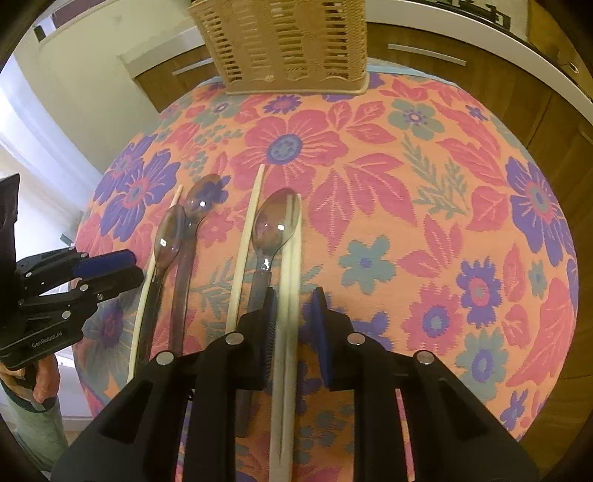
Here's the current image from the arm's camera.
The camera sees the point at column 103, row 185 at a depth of 0.235 meters.
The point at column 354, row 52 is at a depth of 0.161 meters.
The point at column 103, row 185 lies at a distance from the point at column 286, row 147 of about 0.274 meters.
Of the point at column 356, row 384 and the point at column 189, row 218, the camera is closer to the point at column 356, row 384.
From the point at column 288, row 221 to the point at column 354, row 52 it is 0.184 meters.
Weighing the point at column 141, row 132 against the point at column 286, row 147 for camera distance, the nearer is the point at column 286, row 147.
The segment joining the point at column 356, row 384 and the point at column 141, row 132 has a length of 0.402 meters.
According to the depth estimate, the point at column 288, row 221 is 0.145 meters from the camera.
